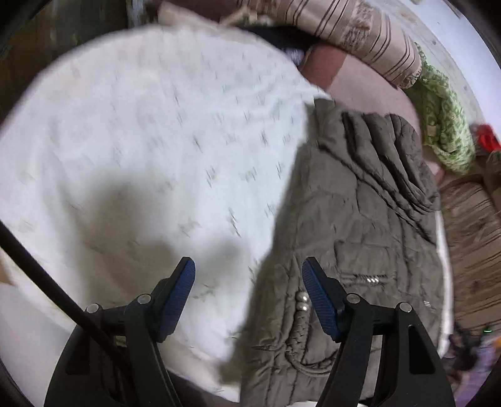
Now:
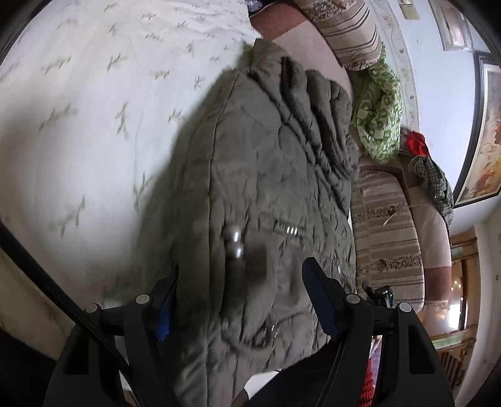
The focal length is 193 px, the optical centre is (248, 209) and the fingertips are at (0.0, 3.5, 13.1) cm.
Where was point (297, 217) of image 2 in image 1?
[377, 267]
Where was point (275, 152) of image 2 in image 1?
[354, 215]
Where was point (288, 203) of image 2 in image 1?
[367, 258]
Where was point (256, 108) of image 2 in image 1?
[330, 182]
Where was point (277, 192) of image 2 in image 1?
[355, 252]
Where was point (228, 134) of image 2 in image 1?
[306, 221]
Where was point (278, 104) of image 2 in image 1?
[350, 166]
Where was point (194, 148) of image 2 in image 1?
[284, 236]
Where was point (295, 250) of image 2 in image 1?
[376, 295]
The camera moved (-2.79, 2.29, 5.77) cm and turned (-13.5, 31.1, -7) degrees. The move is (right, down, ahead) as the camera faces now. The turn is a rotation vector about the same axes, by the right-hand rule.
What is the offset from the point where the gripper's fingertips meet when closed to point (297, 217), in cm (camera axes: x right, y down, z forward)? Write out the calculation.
Same point in image 1: (377, 267)
Lens distortion: too large to triangulate
Depth by eye ≈ 22.6 cm
Right of the camera ≈ 5.9 cm
Down from the camera ≈ 1.0 cm
From the fingertips = (right, down, depth) - fingertips = (5.9, 1.0, 22.6) - (0.0, 3.5, 13.1) = (5.9, -2.5, 9.5) cm
Is that point where the fingertips would close? no
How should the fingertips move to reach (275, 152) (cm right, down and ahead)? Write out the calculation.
Same point in image 1: (354, 215)
Lens distortion: too large to triangulate
Depth by eye ≈ 21.1 cm
Right of the camera ≈ 3.0 cm
Down from the camera ≈ -6.5 cm
From the fingertips = (right, down, depth) - fingertips = (3.0, -6.5, 21.1) - (0.0, 3.5, 13.1) = (3.0, -10.0, 8.0) cm
Is that point where the fingertips would close? no
